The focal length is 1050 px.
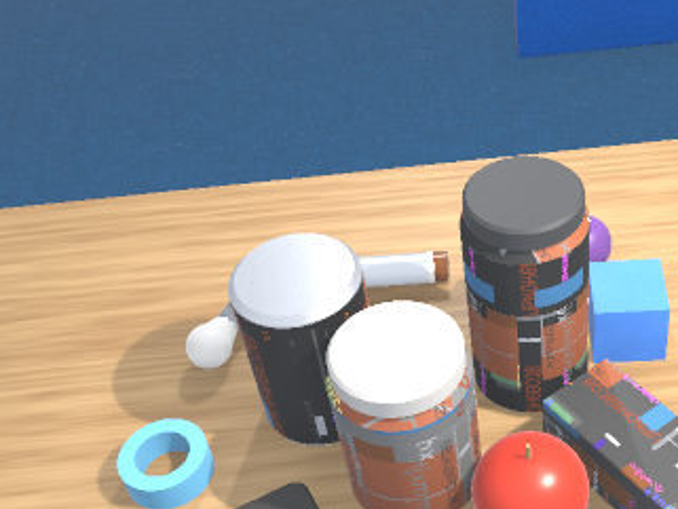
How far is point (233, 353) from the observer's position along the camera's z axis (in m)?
0.698

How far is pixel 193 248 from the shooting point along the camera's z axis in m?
0.784

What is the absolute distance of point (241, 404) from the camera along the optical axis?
664 mm

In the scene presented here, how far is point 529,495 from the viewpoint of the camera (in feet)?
1.698

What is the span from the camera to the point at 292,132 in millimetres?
1953

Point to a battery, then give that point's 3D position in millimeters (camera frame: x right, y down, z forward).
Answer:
[406, 269], at (46, 10, 707)

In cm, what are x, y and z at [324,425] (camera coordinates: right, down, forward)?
(-0.8, 10.0, 61.2)

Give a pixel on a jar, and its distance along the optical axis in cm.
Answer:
(526, 279), 54.2 cm

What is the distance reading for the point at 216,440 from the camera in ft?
2.120

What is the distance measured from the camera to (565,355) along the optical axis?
0.587 m

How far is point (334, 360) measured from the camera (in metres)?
0.530
